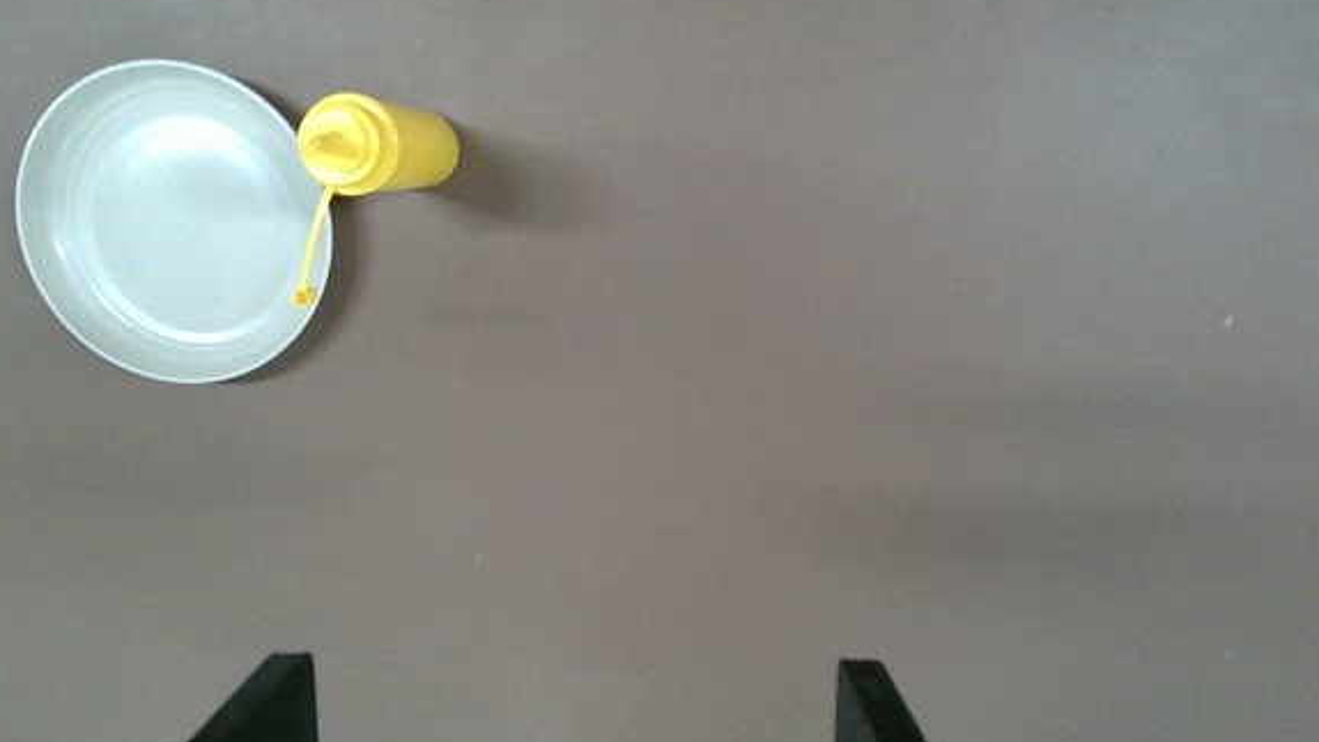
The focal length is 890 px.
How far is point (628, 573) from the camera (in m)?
0.604
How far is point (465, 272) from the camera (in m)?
0.565
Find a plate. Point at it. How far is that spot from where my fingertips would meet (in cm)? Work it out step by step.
Where the fingertips would meet: pixel (583, 679), depth ~ 16.4 cm
Plate: pixel (164, 201), depth ~ 56.1 cm
Ahead = object depth - fingertip depth = 56.1 - 16.4 = 39.7 cm
Right of the fingertips ~ -29.3 cm
Down from the fingertips ~ -15.8 cm
Straight-line distance = sqrt(ahead**2 + right**2 + down**2) = sqrt(39.7**2 + (-29.3)**2 + (-15.8)**2) = 51.8 cm
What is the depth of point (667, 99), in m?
0.538
